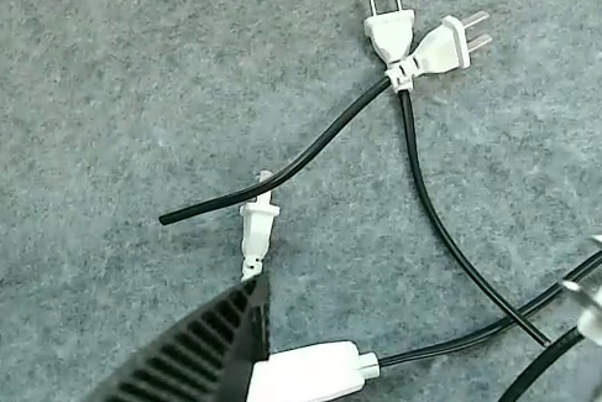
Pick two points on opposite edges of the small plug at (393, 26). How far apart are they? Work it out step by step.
Physical size: about 2.2 cm
Edges: (365, 26), (412, 26)
Size in the image = 412 - 365 = 47 px
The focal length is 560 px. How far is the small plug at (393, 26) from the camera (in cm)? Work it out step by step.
Distance from the camera = focal length * physical size / size in the image = 560 * 2.2 / 47 = 26.2 cm
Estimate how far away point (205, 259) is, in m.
0.257
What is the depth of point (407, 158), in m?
0.256
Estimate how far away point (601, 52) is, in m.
0.257
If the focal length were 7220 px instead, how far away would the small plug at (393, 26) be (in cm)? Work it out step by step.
Distance from the camera = focal length * physical size / size in the image = 7220 * 2.2 / 47 = 338.0 cm
